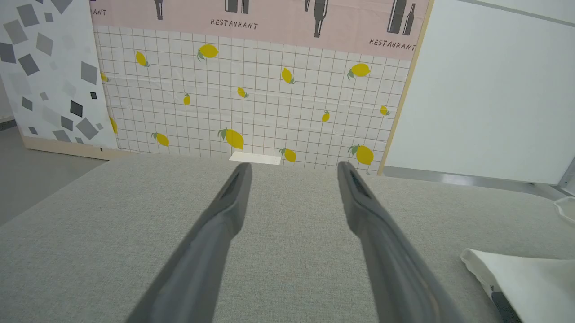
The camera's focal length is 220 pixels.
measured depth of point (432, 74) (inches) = 39.1
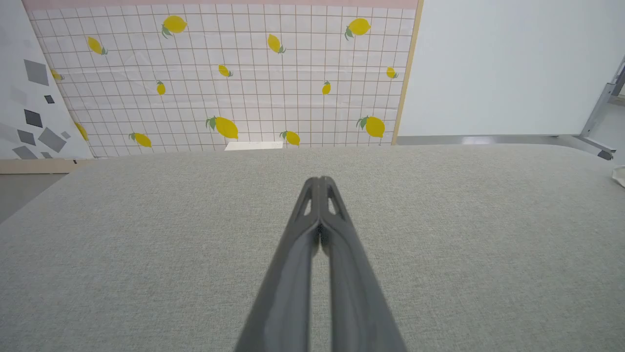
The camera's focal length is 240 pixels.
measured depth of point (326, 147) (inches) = 18.6
